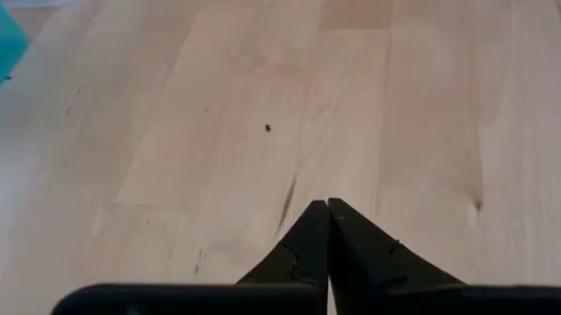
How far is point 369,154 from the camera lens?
166 millimetres

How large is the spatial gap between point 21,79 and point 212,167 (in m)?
0.171

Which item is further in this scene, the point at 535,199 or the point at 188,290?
the point at 535,199

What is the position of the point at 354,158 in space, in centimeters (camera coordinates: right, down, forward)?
(3.5, 0.1, 16.6)

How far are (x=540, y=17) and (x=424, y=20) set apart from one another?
0.203 feet

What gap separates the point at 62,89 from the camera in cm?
22.9

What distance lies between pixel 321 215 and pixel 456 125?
10.7 cm

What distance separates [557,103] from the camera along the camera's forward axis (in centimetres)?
16.1

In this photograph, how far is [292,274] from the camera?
6.1 cm

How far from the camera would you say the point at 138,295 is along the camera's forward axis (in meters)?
0.035

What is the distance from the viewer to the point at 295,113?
7.29 inches

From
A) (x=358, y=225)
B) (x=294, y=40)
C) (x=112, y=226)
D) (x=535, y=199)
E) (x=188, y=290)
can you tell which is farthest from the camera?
(x=294, y=40)

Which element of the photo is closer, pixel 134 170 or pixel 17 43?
pixel 134 170

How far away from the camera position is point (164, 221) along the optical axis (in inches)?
6.68

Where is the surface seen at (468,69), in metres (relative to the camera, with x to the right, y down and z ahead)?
(0.099, -0.046, 0.180)

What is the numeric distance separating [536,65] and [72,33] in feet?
0.991

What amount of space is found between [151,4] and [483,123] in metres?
0.238

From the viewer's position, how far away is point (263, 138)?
182 millimetres

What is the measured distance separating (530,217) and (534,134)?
0.136ft

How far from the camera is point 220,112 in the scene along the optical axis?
19.5 cm

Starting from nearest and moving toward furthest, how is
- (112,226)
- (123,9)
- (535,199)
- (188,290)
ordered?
(188,290) → (535,199) → (112,226) → (123,9)

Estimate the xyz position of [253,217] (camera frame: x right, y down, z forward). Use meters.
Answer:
(-0.012, 0.028, 0.162)

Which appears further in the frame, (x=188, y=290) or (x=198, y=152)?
(x=198, y=152)
